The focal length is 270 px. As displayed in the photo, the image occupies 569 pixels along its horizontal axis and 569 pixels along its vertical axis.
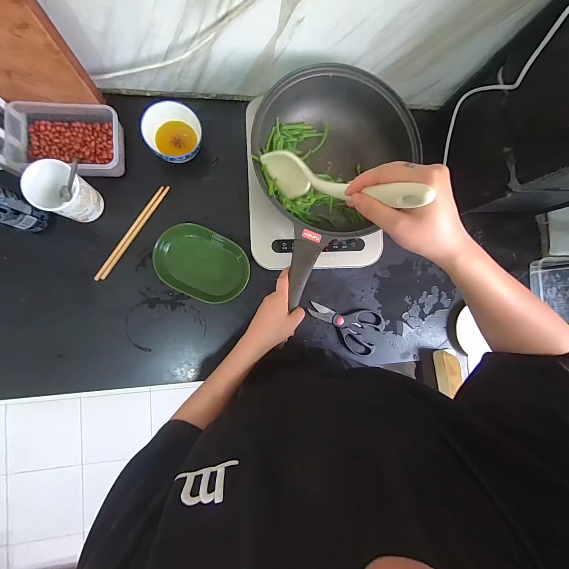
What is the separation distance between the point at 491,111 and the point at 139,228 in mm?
745

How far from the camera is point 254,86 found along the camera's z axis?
58.5cm

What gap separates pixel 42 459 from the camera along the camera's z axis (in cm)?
127.0

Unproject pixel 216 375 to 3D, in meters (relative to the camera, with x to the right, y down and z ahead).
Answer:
(-0.101, 0.136, 0.408)

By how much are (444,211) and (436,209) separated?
19 millimetres

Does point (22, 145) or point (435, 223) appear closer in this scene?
point (435, 223)

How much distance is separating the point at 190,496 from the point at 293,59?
0.686m

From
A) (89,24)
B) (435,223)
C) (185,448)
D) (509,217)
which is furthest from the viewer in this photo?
(509,217)

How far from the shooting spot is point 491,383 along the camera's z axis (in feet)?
0.908

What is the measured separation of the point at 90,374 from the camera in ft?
1.723

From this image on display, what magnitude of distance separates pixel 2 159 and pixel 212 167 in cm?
36.1

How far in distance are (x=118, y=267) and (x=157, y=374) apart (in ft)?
0.778

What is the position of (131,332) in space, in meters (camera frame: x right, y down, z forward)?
(-0.314, 0.099, 0.563)

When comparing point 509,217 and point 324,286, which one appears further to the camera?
point 509,217

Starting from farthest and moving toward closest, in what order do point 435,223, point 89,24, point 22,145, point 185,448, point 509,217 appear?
point 509,217 > point 22,145 > point 89,24 > point 185,448 > point 435,223

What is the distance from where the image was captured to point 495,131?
0.535m

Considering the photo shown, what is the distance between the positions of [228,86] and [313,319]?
0.537 meters

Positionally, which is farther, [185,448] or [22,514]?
[22,514]

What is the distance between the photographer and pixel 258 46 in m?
0.492

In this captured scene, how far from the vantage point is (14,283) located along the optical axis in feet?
1.727

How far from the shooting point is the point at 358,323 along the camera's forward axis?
2.069 feet

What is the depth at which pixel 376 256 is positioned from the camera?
609 millimetres

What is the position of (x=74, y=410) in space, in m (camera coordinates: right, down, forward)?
(-1.095, 0.654, 1.423)
